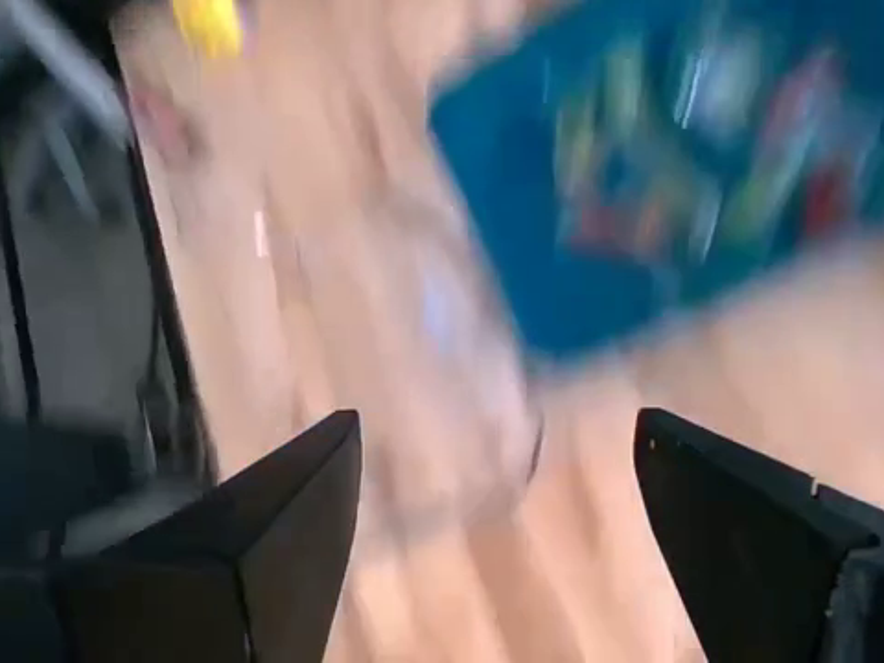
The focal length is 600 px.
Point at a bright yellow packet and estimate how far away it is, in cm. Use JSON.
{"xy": [203, 28], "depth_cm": 50.7}
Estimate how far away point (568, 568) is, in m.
0.347
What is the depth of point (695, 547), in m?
0.085
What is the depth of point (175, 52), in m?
0.553
